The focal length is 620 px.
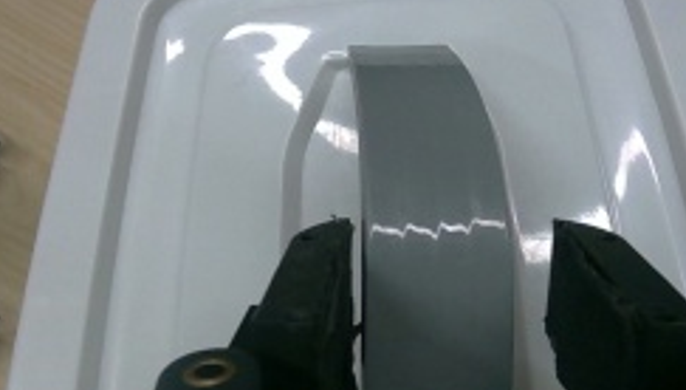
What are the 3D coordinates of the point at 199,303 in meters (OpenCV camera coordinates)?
(-0.063, 0.048, 0.275)

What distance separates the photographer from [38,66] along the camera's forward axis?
35.5 cm

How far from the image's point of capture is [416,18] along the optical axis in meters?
0.32

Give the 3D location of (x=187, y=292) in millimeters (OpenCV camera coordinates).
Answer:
(-68, 44, 278)

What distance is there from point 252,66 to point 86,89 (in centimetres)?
8.3

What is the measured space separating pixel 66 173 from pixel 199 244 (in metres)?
0.07

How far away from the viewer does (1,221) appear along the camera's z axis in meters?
0.31

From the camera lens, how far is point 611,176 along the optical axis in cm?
26.9

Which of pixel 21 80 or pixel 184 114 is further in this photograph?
pixel 21 80

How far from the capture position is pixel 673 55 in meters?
0.28

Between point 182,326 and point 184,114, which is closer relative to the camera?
point 182,326

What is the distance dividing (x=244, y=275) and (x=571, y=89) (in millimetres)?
178

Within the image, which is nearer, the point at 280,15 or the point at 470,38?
the point at 470,38

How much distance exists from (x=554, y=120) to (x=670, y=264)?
0.276 ft

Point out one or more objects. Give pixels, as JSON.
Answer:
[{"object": "arched grey handle", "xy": [433, 173]}]

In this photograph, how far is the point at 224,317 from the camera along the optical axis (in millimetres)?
270

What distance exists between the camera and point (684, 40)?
0.28 m

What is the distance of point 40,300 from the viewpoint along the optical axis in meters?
0.27
